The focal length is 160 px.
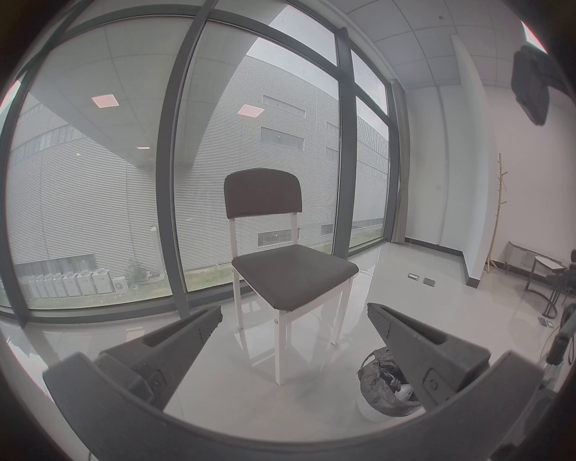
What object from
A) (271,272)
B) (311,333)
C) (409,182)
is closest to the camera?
(271,272)

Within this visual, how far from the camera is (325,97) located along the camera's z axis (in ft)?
4.11

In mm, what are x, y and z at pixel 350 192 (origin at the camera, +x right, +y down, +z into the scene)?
(608, -376, 1448)

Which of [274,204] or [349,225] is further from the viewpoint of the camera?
[349,225]

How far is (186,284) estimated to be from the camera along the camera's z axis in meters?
0.87

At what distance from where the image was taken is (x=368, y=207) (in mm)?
2032

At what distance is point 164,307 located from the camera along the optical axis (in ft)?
2.40

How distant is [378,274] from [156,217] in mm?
1822

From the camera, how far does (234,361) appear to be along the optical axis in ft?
1.78

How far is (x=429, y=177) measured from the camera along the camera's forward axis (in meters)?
2.02

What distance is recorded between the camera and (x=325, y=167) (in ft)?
4.63

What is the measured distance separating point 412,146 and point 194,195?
10.873 feet

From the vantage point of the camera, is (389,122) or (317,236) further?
(389,122)

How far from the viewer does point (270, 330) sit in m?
0.74

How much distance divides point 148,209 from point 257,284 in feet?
2.51

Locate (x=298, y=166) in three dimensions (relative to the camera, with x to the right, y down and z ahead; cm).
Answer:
(8.6, -52.1, 122.7)

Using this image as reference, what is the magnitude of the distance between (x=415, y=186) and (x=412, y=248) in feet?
3.57

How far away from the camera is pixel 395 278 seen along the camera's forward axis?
1.29 meters

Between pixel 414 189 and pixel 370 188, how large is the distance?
1138 millimetres

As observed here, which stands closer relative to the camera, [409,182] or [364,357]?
[364,357]

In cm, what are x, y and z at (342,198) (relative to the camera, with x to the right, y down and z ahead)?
(55.1, -32.3, 151.6)

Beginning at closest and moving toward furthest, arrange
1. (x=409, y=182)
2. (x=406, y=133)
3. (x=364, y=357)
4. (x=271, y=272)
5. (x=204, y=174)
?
(x=271, y=272)
(x=364, y=357)
(x=204, y=174)
(x=406, y=133)
(x=409, y=182)

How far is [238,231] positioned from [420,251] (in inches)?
104.36
